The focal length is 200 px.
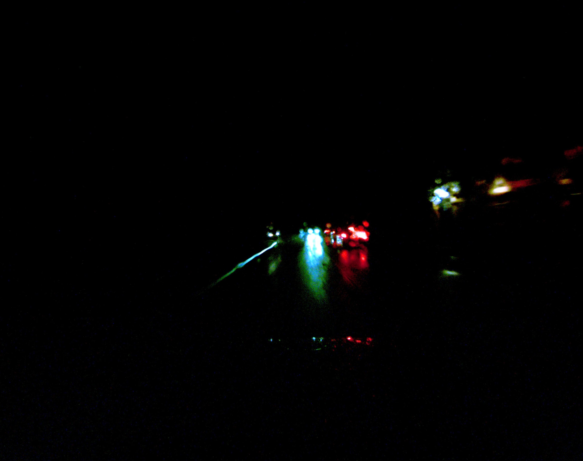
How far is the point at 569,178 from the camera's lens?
1477cm

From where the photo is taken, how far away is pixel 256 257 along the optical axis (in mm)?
13039

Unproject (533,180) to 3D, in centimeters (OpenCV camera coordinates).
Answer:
(1814, -396, 1544)

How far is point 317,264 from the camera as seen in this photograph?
9.50 meters

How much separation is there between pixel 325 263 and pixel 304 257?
2176 mm

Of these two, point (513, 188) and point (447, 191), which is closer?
point (513, 188)

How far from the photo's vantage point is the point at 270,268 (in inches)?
355

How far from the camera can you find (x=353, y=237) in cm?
1566

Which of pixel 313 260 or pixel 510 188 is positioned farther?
pixel 510 188

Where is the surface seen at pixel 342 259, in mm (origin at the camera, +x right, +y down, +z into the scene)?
(2504, 1360, 10277)

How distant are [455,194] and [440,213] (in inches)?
329

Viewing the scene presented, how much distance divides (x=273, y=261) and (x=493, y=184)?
1898 cm

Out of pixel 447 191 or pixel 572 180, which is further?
pixel 447 191

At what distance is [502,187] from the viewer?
53.7ft

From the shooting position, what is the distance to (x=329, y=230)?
34.4 m

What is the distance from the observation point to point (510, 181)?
16.1 meters

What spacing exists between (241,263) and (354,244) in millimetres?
9127

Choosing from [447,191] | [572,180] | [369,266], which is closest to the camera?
[369,266]

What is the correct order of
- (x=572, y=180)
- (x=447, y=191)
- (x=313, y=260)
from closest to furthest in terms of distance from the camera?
1. (x=313, y=260)
2. (x=572, y=180)
3. (x=447, y=191)

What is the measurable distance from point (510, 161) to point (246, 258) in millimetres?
21476

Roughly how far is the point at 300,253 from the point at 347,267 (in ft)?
19.1

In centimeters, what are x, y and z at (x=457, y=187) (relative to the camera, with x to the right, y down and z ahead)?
(1463, -400, 1817)

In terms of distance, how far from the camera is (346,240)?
15.8m
